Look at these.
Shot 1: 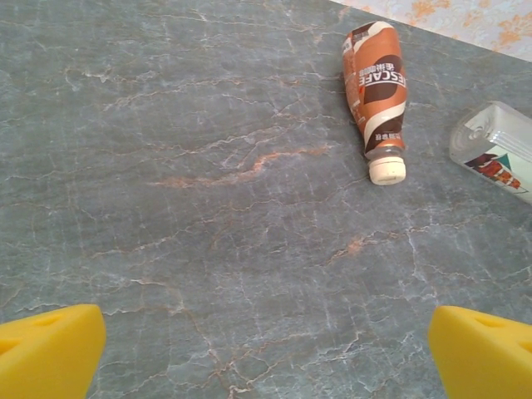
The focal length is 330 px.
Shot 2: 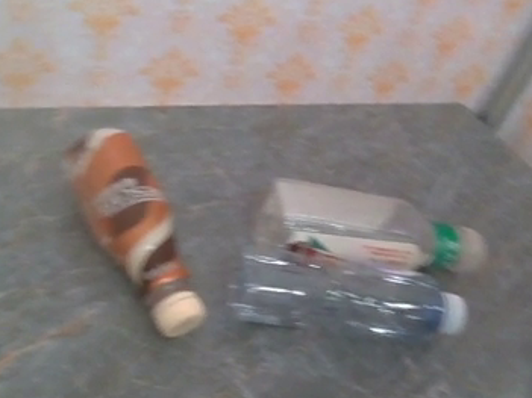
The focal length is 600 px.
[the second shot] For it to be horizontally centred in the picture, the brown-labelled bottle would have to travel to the right.
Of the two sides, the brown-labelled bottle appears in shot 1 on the right.
